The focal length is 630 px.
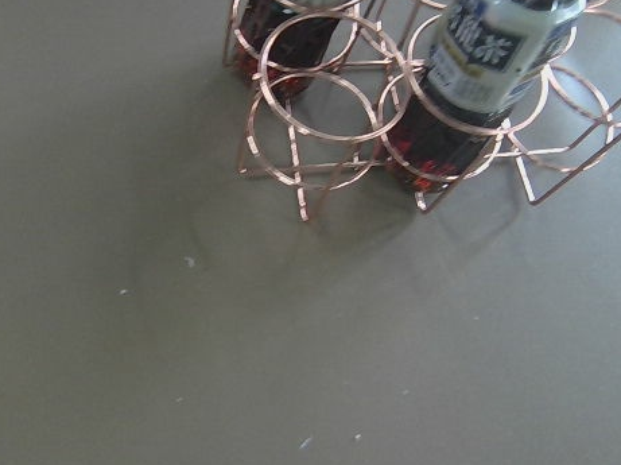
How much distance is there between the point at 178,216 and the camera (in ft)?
1.38

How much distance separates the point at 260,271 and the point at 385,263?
0.09m

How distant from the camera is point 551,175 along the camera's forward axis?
498 mm

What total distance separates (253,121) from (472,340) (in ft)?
0.72

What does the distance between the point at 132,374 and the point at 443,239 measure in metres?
0.23

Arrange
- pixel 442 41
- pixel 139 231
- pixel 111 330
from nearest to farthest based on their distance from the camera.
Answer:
pixel 442 41
pixel 111 330
pixel 139 231

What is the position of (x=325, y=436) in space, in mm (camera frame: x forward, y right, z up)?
(387, 9, -125)

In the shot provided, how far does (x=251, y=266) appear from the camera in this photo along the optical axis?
41.8 cm

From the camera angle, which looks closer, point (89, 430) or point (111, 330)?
point (89, 430)

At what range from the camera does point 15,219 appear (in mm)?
397

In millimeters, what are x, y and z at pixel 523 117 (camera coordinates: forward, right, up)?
(513, 172, 93)

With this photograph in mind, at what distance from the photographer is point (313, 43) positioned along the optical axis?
16.42 inches

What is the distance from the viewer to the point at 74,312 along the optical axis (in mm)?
383

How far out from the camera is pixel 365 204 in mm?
454

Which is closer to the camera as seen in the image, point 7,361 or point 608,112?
point 7,361

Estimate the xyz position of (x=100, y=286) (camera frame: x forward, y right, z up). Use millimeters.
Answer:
(392, -133, -34)

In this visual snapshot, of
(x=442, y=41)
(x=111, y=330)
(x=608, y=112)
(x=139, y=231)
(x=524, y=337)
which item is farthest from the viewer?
(x=608, y=112)

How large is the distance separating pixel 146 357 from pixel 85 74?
0.690ft

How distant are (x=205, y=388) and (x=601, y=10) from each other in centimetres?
48.2

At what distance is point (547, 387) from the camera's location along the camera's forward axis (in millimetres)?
430

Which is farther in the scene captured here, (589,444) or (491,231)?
(491,231)

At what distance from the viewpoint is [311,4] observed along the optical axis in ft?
1.23

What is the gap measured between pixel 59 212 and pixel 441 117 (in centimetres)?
24.8
